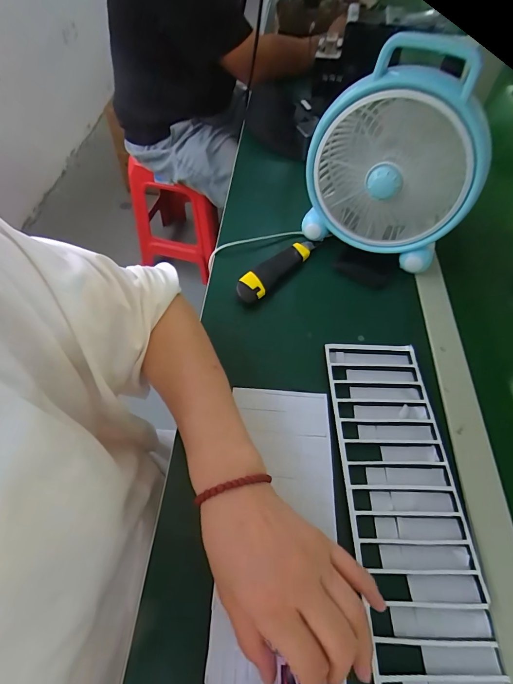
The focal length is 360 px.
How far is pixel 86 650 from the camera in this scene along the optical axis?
24.2cm

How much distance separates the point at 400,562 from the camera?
0.326 m

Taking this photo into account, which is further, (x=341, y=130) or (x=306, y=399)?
(x=341, y=130)

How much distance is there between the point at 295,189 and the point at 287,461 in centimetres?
61.9

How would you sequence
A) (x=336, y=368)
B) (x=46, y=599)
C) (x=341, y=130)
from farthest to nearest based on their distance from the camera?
1. (x=341, y=130)
2. (x=336, y=368)
3. (x=46, y=599)

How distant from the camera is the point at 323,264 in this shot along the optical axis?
0.546 metres

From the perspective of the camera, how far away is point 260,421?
393 mm

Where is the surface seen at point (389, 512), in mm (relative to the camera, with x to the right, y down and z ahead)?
(128, 164, 350)

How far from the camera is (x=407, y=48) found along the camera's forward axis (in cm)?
39.4

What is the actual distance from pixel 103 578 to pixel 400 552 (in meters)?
0.253

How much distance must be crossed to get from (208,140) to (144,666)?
1.242 meters

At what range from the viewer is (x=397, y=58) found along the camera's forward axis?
40.3 centimetres

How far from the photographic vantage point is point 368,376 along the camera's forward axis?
1.435 feet

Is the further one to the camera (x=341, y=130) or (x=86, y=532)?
(x=341, y=130)

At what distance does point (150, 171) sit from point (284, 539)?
1.222 meters

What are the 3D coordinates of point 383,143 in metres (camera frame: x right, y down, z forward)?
(0.175, -0.273, 0.500)

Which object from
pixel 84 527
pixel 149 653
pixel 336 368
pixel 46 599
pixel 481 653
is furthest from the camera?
pixel 149 653

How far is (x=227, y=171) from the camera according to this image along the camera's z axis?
103.6cm

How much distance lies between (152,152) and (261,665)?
1.186 m

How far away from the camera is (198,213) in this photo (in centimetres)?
130.8

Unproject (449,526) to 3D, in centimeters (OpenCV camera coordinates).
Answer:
(18.5, 17.6, 34.8)

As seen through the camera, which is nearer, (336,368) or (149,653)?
(336,368)

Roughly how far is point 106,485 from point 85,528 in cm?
3.2
